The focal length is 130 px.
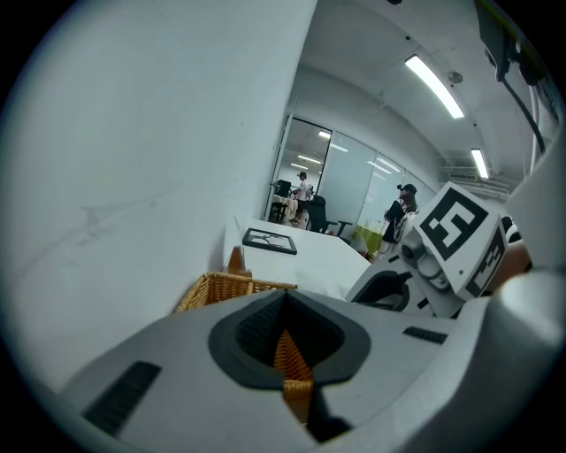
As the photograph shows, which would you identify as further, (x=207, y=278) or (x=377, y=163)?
(x=377, y=163)

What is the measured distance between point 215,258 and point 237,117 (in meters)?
0.251

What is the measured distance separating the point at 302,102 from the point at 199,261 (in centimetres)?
244.6

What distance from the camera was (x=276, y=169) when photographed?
1.768 meters

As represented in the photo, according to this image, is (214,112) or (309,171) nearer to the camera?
(214,112)

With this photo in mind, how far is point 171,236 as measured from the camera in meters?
0.096

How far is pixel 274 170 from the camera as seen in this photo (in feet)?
5.815

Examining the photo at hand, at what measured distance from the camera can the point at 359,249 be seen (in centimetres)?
215.5

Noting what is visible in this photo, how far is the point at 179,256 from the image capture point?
0.112 metres

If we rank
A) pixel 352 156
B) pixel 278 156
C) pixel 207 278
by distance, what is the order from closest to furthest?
pixel 207 278 < pixel 278 156 < pixel 352 156

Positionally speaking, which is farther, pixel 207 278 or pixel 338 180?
pixel 338 180

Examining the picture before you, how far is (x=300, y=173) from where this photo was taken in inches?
85.83

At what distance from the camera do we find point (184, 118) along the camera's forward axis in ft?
0.239

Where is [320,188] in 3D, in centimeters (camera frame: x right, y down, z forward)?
(60.9, -60.4, 211.9)

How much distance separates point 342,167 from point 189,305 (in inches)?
96.18

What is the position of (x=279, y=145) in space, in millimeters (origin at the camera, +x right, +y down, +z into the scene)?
(-54, -1134, 1727)

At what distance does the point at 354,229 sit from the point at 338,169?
45.42 inches

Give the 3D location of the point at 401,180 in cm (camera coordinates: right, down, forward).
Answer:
(243.3, -94.3, 216.4)

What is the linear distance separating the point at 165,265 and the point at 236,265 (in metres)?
0.204

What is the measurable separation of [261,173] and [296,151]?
1.647m

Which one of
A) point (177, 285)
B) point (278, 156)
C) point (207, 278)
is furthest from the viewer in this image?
point (278, 156)

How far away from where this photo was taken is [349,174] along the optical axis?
6.809 ft

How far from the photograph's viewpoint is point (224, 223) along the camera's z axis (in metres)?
0.254
